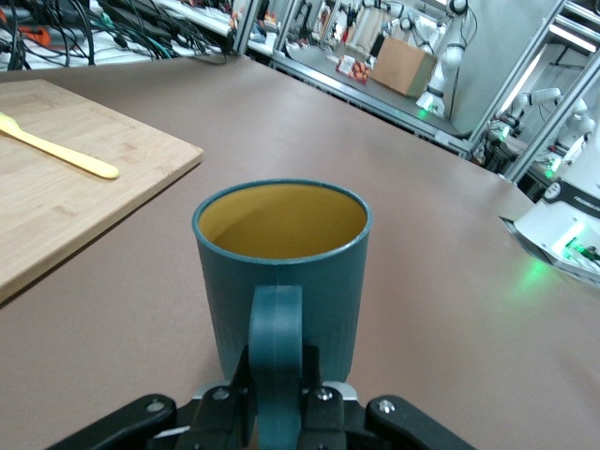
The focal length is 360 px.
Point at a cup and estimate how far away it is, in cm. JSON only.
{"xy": [282, 243], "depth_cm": 19.9}
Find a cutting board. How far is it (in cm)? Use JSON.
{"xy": [57, 205], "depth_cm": 29.6}
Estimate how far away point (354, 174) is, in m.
0.719
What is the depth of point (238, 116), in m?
0.738
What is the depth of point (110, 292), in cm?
26.7
